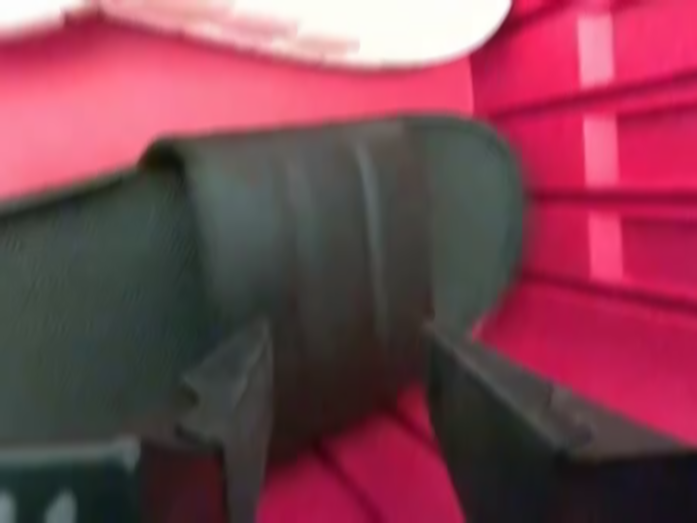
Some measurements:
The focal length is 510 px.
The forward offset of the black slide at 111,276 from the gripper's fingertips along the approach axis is 0.024 m.
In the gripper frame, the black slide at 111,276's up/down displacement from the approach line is 0.004 m up.
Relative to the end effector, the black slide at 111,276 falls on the left.
